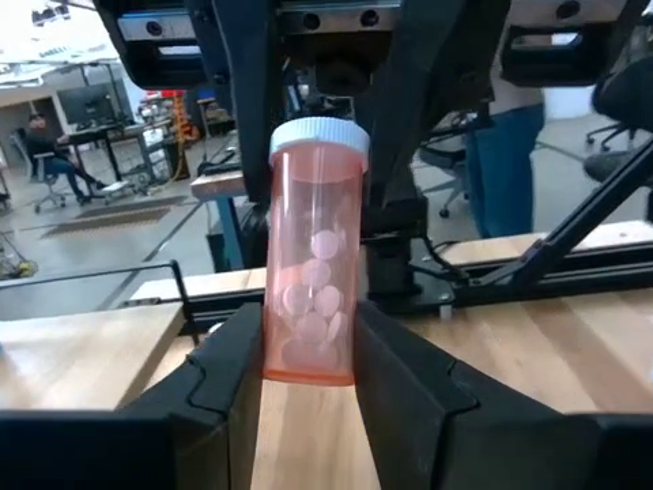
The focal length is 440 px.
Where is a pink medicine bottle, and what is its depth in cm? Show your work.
Location: (320, 144)
Opposite edges: (303, 383), (321, 117)
Size in pixels = √((321 - 303)² + (383 - 117)²) = 267 px
Actual size ≈ 6.3 cm
Depth = focal length · actual size / size in pixels = 440 · 6.3 / 267 = 10.4 cm
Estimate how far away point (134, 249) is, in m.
3.56
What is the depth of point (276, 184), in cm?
11.4
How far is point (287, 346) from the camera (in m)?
0.10
